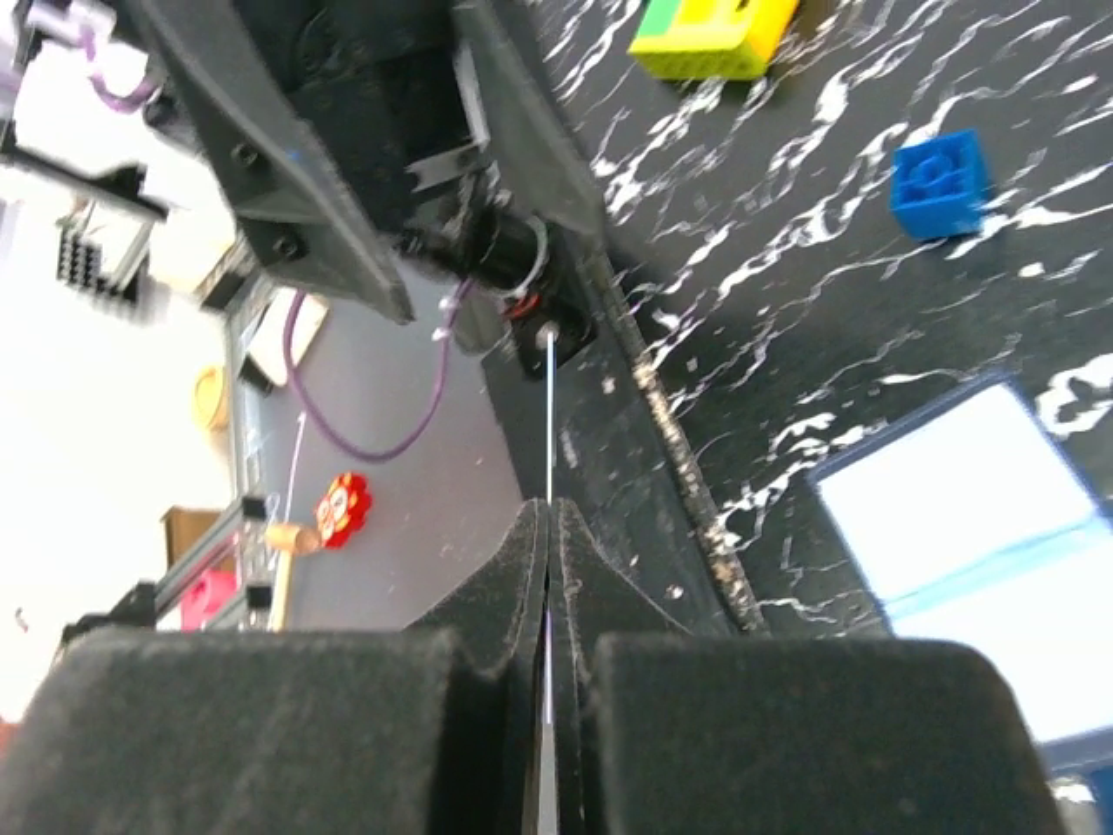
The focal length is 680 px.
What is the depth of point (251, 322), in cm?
93.8
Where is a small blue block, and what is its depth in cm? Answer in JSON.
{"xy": [939, 180], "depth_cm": 30.9}
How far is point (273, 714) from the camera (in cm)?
3.2
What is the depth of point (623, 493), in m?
0.449
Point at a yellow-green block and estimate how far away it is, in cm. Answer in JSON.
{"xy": [713, 32], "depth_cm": 42.8}
